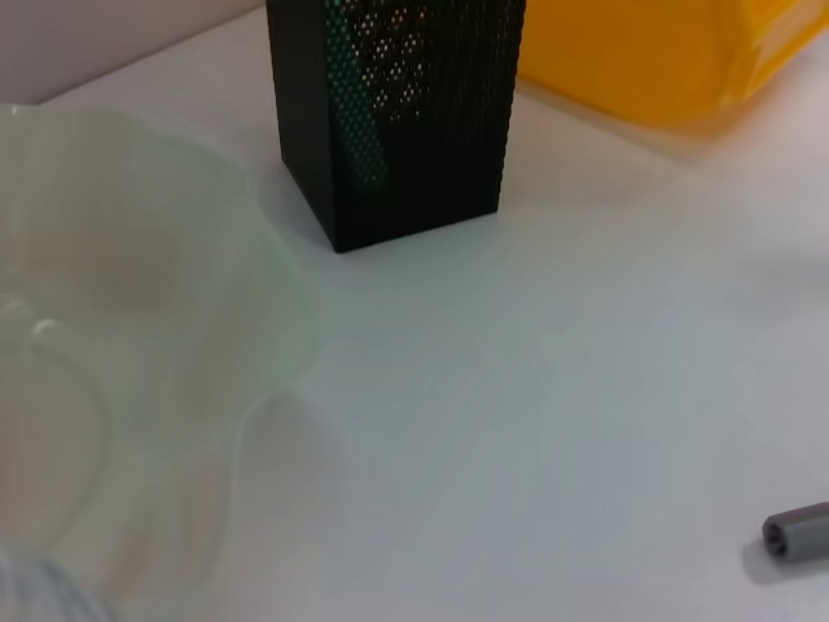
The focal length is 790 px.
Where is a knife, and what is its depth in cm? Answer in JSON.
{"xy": [797, 531], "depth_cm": 20.7}
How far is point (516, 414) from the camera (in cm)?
24.6
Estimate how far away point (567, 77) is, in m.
0.37
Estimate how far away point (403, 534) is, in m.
0.22
